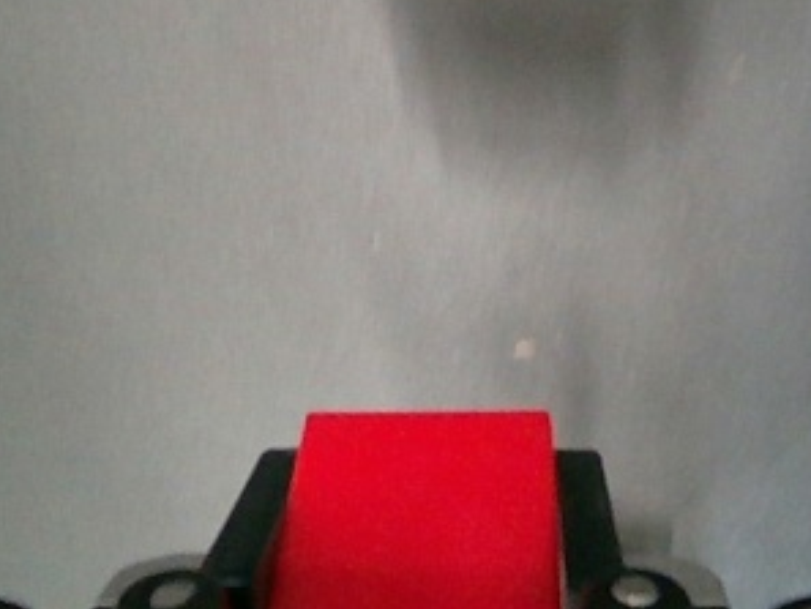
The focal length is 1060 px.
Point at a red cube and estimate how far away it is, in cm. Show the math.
Pixel: (419, 585)
Edge pixels: (263, 598), (566, 598)
Span in pixels = 566 - 263 = 303 px
Actual span ≈ 3.5 cm
Depth = focal length · actual span / span in pixels = 1060 · 3.5 / 303 = 12.2 cm
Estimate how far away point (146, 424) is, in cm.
25.3
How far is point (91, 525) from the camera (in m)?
0.278
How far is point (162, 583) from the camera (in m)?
0.120
